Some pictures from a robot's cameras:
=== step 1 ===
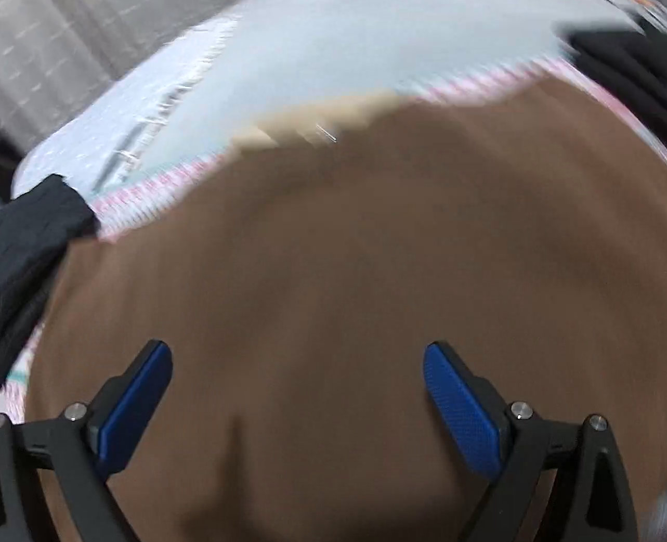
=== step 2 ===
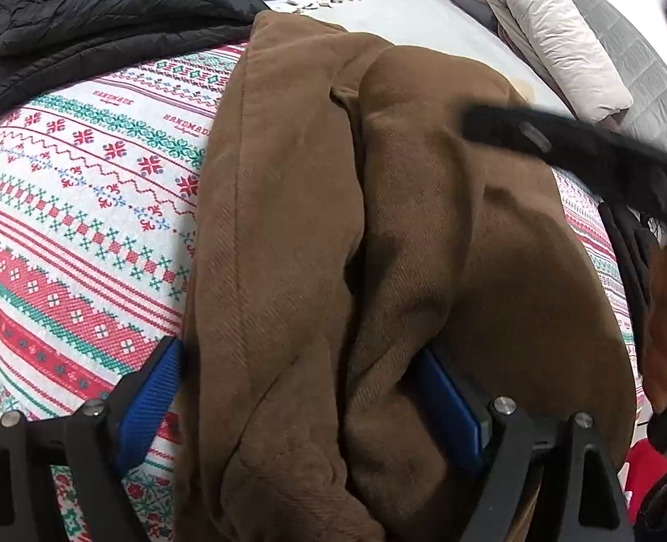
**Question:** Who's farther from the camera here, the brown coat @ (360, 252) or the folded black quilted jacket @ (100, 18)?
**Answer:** The folded black quilted jacket.

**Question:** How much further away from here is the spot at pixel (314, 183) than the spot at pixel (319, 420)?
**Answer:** Approx. 26mm.

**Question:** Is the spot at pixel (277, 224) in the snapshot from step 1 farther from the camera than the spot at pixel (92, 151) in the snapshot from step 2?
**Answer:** Yes.

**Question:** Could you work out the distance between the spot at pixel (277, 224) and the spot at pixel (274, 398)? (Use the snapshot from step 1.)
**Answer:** Approx. 108mm.

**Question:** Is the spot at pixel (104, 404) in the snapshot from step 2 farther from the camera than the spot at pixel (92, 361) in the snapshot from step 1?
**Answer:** No.

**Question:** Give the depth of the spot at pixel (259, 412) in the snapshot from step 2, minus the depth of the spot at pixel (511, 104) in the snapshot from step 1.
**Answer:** -127mm.

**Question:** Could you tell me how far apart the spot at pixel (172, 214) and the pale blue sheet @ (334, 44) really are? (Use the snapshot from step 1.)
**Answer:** Approx. 432mm.

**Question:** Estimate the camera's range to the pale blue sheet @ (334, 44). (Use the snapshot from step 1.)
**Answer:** Approx. 454mm.

